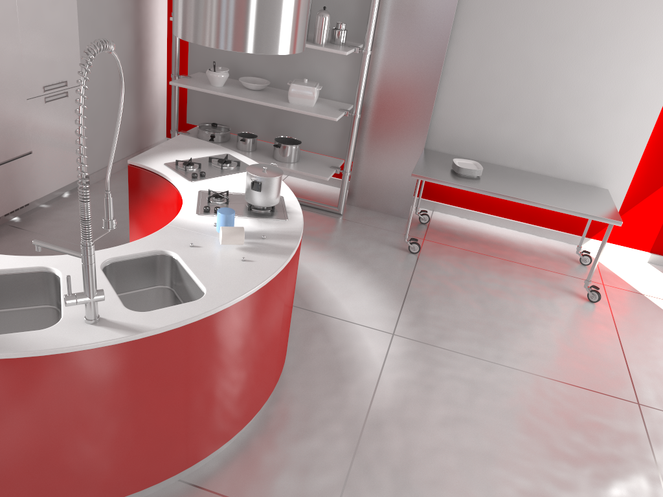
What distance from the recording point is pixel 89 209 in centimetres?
178

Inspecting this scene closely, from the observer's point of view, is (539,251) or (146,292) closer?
(146,292)

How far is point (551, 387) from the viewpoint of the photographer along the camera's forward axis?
343cm

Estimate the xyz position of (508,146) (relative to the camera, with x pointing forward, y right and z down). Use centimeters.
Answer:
(485, 149, -86)

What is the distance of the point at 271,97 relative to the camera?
15.9 ft

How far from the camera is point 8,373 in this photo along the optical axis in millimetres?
1814

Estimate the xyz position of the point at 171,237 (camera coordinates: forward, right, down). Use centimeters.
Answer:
(257, -72, -5)

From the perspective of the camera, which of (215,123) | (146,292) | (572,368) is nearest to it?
(146,292)

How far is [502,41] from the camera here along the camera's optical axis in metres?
4.52

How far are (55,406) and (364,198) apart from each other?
375 cm

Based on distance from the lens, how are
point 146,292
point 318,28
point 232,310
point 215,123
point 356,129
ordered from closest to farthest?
point 232,310
point 146,292
point 318,28
point 356,129
point 215,123

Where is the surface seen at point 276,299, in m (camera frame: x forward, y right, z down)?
(2.54, -0.24, 0.23)

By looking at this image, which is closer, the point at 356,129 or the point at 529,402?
the point at 529,402

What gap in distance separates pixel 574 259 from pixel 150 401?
161 inches

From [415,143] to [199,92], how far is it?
210 centimetres

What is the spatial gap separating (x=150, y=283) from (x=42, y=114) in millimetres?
2460

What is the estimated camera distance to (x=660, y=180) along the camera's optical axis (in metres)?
4.91

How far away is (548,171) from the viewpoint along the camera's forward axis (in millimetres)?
4844

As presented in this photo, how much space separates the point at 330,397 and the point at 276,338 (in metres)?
0.59

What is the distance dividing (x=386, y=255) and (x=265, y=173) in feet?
6.42

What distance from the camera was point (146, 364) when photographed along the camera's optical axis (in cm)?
203

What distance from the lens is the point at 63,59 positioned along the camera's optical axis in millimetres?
4299

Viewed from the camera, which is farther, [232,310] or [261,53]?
[261,53]
